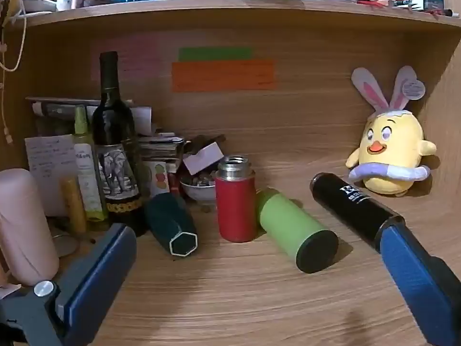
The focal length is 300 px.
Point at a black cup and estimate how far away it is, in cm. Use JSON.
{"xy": [353, 206], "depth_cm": 43.8}
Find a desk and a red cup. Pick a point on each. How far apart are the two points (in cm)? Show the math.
Desk: at (241, 316), depth ≈ 29.0 cm
Red cup: at (235, 200), depth ≈ 41.7 cm
Offset across the image ≈ 11.4 cm
Depth offset = 41.7 - 29.0 = 12.7 cm
Distance = √(offset across the image² + depth offset²) = √(11.4² + 12.7²) = 17.1 cm
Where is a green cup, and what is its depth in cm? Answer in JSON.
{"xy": [296, 232], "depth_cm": 36.8}
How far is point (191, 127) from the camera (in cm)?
60.2
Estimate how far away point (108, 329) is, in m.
0.247
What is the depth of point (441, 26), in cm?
42.4
